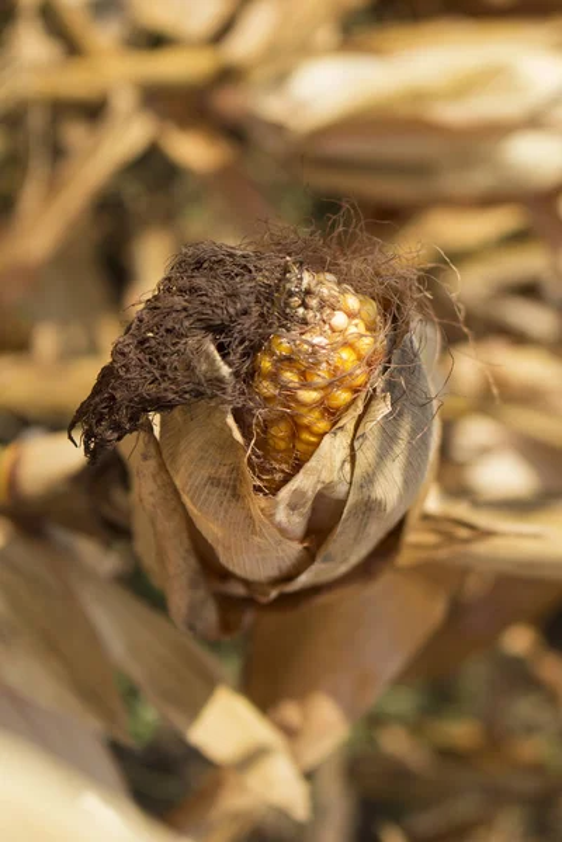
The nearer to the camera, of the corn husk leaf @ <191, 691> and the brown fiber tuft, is the brown fiber tuft.
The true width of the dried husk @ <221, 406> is 3 inches.
